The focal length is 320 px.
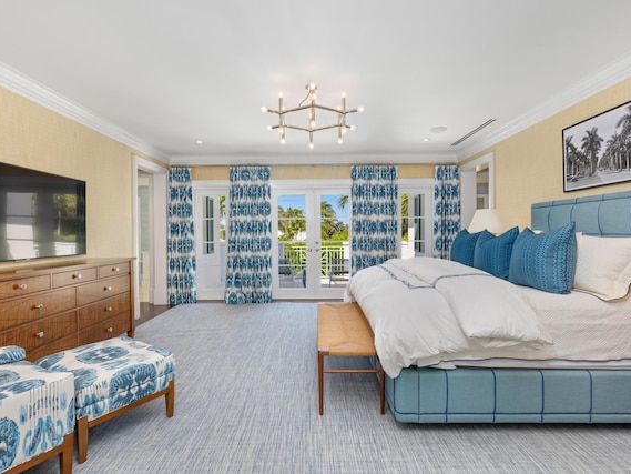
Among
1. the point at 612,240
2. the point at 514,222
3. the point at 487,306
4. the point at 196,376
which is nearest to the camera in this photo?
the point at 487,306

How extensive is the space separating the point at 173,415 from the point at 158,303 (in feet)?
12.2

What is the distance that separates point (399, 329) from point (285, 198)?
4.09 m

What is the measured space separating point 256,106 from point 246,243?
2.65m

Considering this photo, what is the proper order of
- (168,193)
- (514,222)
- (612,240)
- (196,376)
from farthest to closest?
1. (168,193)
2. (514,222)
3. (196,376)
4. (612,240)

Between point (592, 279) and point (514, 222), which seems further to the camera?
point (514, 222)

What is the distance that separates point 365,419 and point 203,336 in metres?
2.28

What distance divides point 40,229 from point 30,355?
110 cm

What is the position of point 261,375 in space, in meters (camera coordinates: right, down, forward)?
(-0.45, 1.15, 2.63)

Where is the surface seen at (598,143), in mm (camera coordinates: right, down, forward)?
(2416, -796, 2715)

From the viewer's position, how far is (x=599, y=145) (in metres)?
2.71

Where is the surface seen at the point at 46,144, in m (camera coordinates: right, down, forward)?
(-2.54, -0.87, 2.97)

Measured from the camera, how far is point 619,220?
245 cm

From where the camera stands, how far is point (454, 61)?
8.15ft

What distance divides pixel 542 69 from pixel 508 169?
1596 mm

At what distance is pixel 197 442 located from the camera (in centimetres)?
181

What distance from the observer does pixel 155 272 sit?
5309mm

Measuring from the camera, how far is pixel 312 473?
157cm

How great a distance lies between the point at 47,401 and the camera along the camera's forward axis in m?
1.44

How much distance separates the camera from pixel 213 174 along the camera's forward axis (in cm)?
551

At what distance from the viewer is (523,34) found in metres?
2.15

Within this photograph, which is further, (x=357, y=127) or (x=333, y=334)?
(x=357, y=127)
